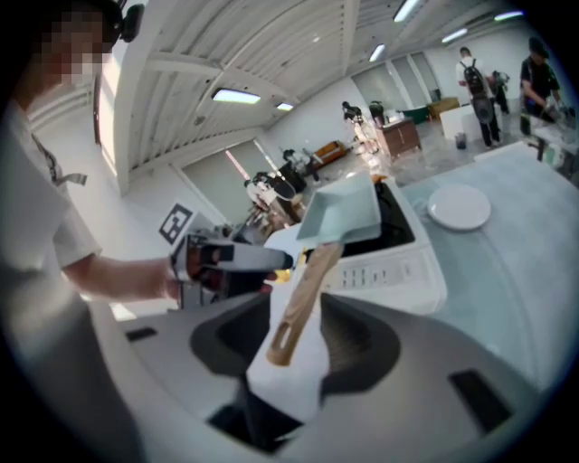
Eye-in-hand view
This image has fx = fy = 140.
How far does the surface at (197, 124) lie from the point of view of this shot? Use metres. A rough figure will do. Return JSON.
Answer: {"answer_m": 1.5}
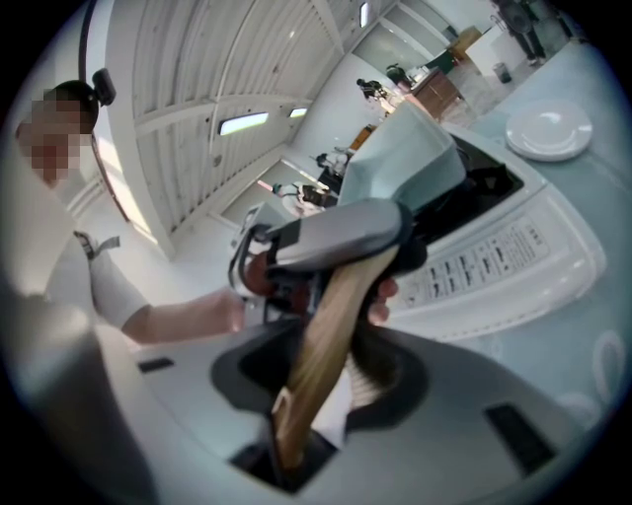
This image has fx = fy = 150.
How far does the surface at (363, 129) lie from the point of view of this shot? Use metres. A rough figure will do. Return JSON.
Answer: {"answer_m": 4.0}
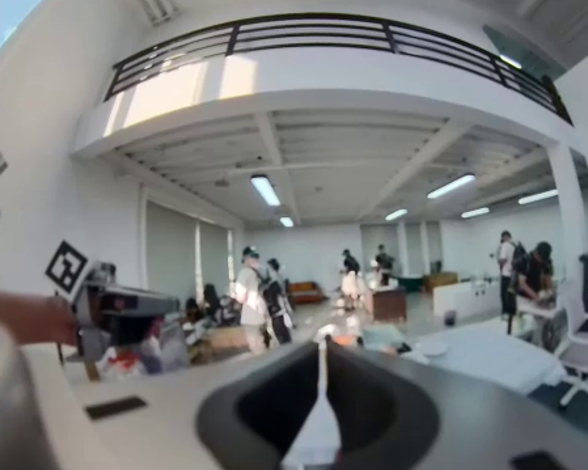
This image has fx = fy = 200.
How far does the surface at (375, 76) lie from the point of view of this shot? Use metres. A rough figure will do. Return JSON.
Answer: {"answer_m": 1.2}
